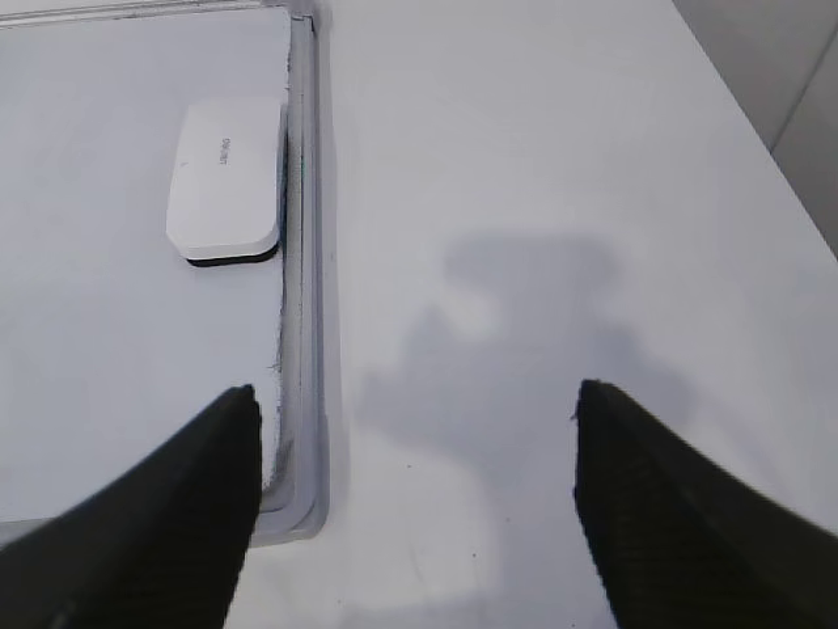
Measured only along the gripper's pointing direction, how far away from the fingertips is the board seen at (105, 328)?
~226 millimeters

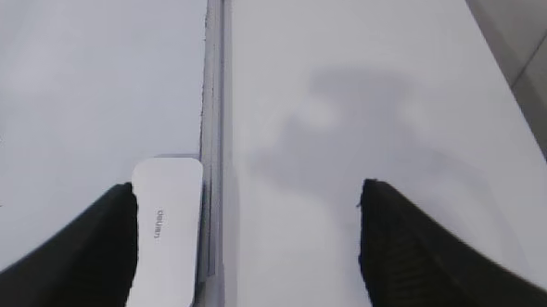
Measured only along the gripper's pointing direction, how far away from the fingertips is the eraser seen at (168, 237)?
~187 millimeters

